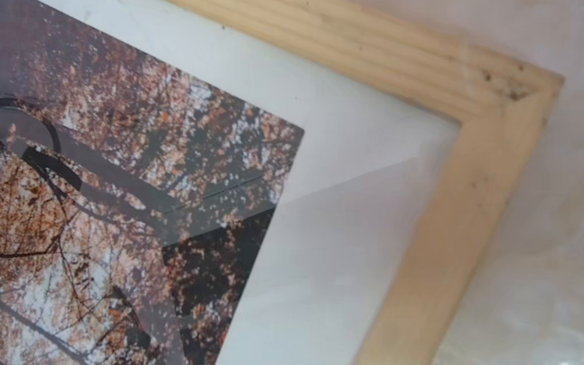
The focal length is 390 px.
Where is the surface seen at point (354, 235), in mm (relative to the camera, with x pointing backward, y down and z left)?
(-144, 18, -23)

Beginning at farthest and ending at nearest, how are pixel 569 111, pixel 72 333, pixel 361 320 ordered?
pixel 72 333 > pixel 361 320 > pixel 569 111

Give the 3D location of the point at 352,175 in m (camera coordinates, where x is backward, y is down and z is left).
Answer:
(-0.143, -0.003, -0.022)

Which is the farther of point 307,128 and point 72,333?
point 72,333

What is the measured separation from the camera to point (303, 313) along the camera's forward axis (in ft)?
0.49

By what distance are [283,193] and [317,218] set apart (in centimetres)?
1.5

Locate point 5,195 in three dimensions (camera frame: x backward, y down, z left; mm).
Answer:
(-202, 6, 143)

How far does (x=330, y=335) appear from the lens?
0.15 meters

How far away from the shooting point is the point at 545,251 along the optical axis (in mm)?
122

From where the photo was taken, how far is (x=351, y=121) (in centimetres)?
14.1

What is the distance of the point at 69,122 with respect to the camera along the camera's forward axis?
18.6 centimetres

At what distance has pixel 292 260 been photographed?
151mm

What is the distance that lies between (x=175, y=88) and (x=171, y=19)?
0.03 meters

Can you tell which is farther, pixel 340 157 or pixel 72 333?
pixel 72 333

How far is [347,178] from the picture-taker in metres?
0.14

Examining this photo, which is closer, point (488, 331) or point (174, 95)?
point (488, 331)

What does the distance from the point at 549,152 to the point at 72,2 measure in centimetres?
20.3

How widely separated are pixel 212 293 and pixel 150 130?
0.224 ft

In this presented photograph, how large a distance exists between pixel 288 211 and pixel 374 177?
0.114ft

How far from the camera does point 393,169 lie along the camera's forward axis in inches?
5.43

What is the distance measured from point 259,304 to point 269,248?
2.1 centimetres

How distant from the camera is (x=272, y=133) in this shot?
0.15m

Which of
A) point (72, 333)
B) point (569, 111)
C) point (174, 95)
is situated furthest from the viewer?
point (72, 333)
